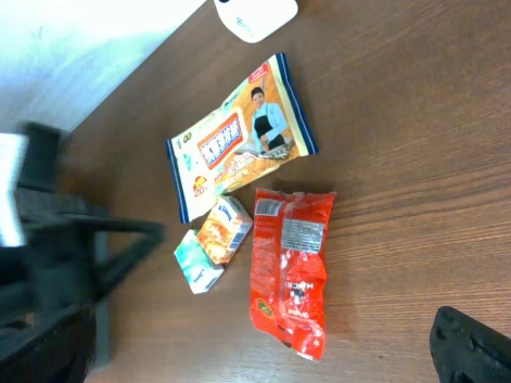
If you scatter-plot the objects' pixel coordinates on matplotlib's default y-up axes without inverting them, which of the packet at pixel (254, 135) or the orange pack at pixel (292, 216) is plotted lower?
The packet.
In standard image coordinates, where y grows downward, which of the orange pack or the packet at pixel (254, 135) has the smaller y value?
The packet.
